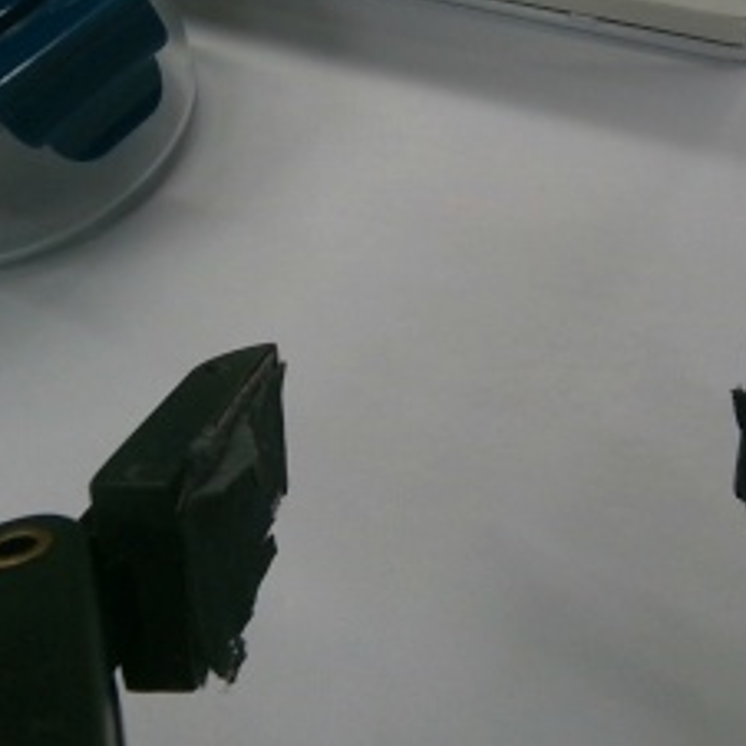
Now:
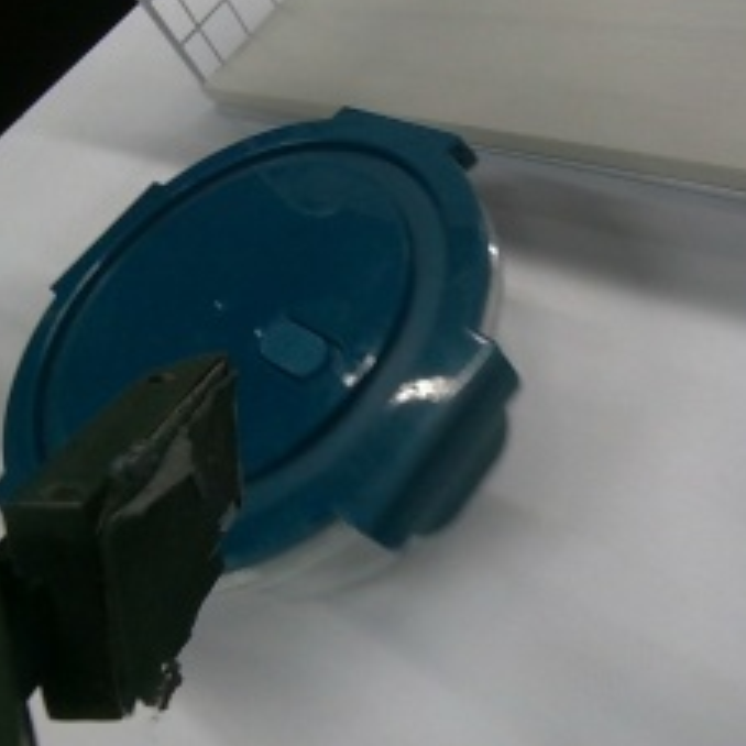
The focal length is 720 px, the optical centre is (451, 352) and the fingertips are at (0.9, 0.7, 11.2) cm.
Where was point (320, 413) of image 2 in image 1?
out of view
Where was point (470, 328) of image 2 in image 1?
out of view
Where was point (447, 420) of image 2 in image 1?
[91, 30]
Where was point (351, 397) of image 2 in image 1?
[3, 23]
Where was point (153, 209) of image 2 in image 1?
out of view
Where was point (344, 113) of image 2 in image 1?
out of view
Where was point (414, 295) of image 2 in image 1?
out of view
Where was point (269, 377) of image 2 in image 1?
out of view
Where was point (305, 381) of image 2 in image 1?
out of view
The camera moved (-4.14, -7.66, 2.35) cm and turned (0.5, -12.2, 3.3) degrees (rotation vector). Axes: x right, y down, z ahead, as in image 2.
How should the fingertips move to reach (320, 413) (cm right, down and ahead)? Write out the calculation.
In image 1: out of view, so can't triangulate
Depth: about 16.3 cm
Right of the camera = (x - centre x) * depth / focal length = (320 - 451) * 16.3 / 720 = -3.0 cm
Down from the camera = (y - centre y) * depth / focal length = (413 - 352) * 16.3 / 720 = 1.4 cm
Offset = (right, down, depth) - fingertips = (-3.0, 1.4, 16.3) - (0.9, 0.7, 11.2) = (-3.9, 0.7, 5.1) cm
Between the fingers? no
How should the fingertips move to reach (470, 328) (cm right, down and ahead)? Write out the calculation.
In image 1: out of view, so can't triangulate
Depth: about 16.2 cm
Right of the camera = (x - centre x) * depth / focal length = (470 - 451) * 16.2 / 720 = 0.4 cm
Down from the camera = (y - centre y) * depth / focal length = (328 - 352) * 16.2 / 720 = -0.5 cm
Offset = (right, down, depth) - fingertips = (0.4, -0.5, 16.2) - (0.9, 0.7, 11.2) = (-0.5, -1.2, 5.0) cm
Between the fingers? no
